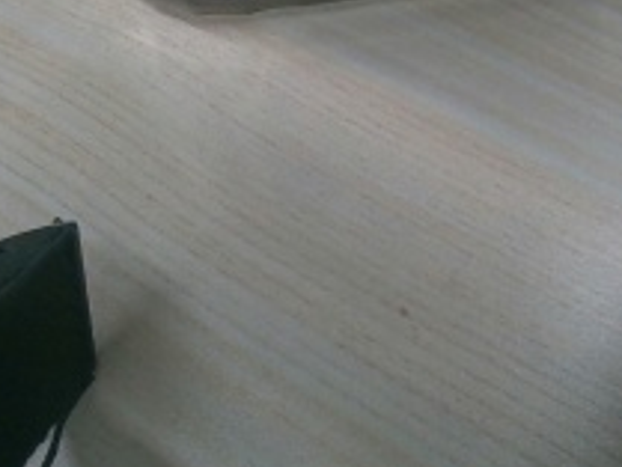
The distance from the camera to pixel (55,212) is 4 in.
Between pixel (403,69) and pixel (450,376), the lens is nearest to pixel (450,376).
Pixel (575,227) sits 4 in from the camera.
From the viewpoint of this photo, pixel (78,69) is 5 in away.
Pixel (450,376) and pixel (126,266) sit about 2 in from each other.
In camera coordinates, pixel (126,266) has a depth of 4 in.
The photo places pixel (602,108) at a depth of 5 in.
